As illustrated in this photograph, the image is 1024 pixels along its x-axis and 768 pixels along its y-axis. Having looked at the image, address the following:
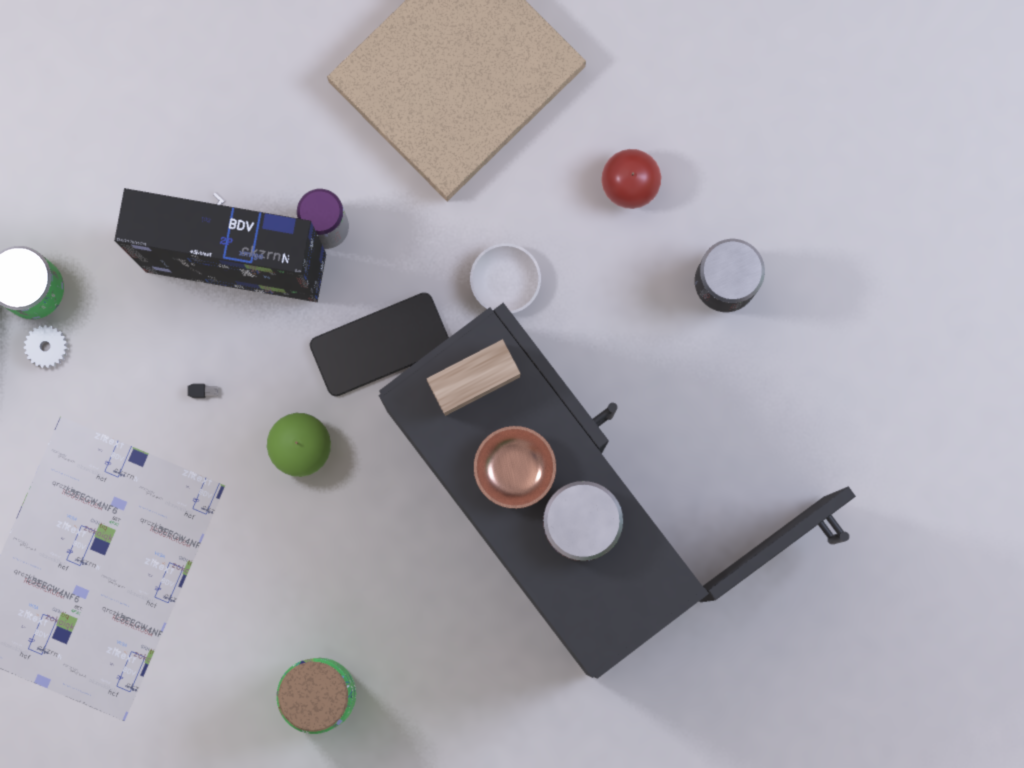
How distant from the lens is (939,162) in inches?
139.25

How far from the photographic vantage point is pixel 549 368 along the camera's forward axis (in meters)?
3.257

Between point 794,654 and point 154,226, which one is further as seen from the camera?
point 794,654

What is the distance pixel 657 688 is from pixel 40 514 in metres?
0.748

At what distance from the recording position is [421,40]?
11.504 ft

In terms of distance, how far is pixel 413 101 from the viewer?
3.501 metres

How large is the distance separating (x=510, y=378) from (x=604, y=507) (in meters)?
0.171

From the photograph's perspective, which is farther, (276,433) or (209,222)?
(276,433)

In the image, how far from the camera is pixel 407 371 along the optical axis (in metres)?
3.256

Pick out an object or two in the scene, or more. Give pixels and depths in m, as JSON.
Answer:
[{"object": "bowl", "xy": [514, 467], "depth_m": 3.244}, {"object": "box", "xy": [455, 81], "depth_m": 3.503}]

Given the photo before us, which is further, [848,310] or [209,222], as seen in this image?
[848,310]

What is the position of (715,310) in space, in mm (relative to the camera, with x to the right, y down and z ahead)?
(239, -86, 3517)

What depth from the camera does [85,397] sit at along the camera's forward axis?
3.511 meters

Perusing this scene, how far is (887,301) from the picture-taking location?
352.3 cm

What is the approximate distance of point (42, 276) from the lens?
341.2 centimetres

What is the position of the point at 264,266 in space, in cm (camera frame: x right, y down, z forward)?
(-26.7, -12.7, 323.3)

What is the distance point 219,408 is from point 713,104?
68.3 cm

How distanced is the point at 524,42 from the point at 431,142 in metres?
0.160
